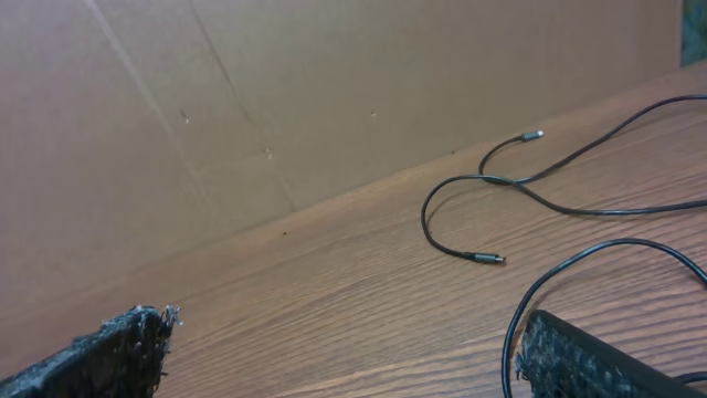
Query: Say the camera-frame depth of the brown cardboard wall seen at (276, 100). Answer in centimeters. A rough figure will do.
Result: 58 centimeters
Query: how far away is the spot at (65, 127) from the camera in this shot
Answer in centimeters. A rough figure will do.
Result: 61 centimeters
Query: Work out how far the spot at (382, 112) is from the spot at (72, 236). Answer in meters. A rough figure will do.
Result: 0.64 meters
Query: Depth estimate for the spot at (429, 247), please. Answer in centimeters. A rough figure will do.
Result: 41 centimeters
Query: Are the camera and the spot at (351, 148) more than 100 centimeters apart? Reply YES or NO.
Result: NO
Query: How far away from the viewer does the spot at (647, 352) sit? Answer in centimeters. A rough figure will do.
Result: 23 centimeters
